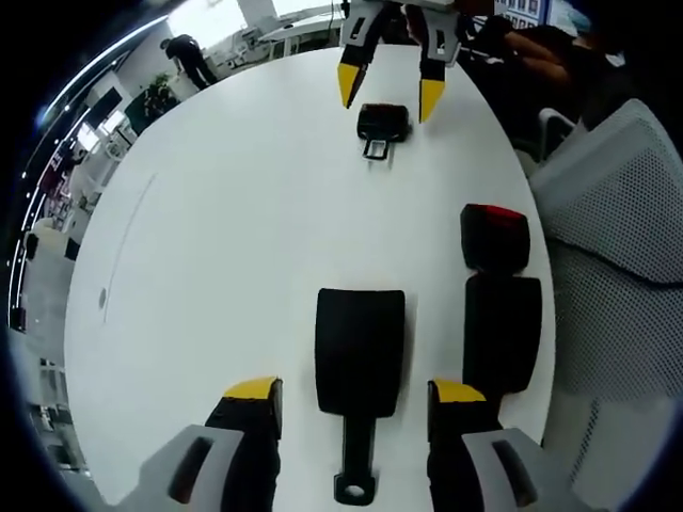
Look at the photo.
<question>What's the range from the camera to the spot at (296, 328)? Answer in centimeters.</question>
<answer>It's 15.1 cm away.</answer>
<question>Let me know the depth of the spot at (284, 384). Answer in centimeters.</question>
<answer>Close to 13.9 cm.</answer>
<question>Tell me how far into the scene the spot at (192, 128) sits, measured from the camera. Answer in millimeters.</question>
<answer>The camera is 302 mm from the spot at (192, 128).</answer>
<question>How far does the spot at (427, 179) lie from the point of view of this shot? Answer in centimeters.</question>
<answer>Close to 17.8 cm.</answer>
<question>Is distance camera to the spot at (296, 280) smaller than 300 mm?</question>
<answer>Yes</answer>
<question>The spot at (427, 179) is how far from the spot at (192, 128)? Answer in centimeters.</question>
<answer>It's about 45.4 cm.</answer>
